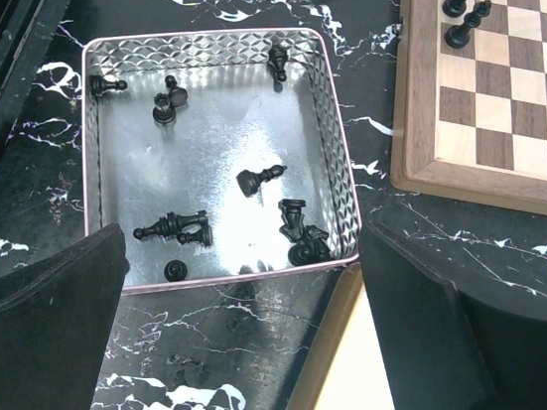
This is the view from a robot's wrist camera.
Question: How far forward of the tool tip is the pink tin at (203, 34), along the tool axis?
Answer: 7.7 inches

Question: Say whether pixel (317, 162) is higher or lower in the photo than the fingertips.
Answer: higher

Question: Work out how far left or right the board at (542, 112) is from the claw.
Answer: right: 9.4 inches

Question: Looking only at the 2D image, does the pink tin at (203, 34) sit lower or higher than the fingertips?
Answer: higher

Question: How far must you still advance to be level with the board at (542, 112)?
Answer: 6.8 inches

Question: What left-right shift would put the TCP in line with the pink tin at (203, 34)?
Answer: left: 1.1 inches

